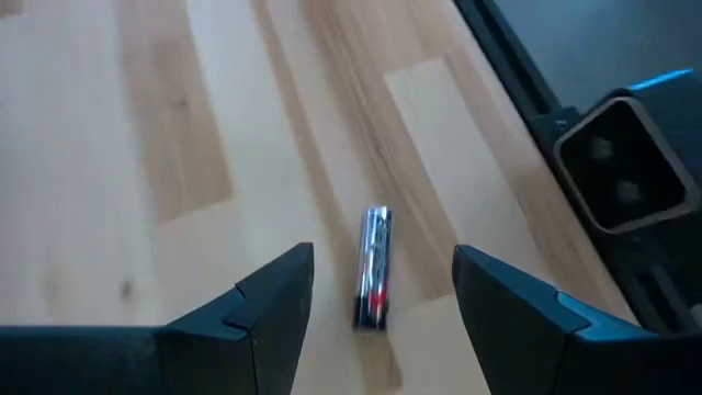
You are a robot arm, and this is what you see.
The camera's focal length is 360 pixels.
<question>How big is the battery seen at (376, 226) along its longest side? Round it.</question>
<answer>Roughly 5 centimeters.</answer>
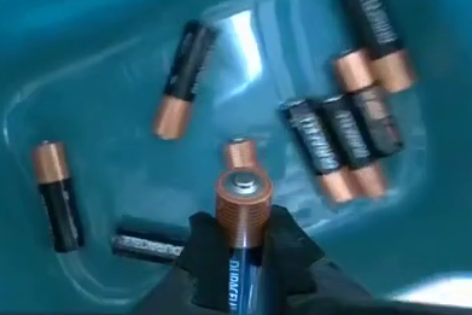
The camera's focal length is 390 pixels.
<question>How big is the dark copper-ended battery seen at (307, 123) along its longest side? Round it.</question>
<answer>Roughly 5 centimeters.</answer>
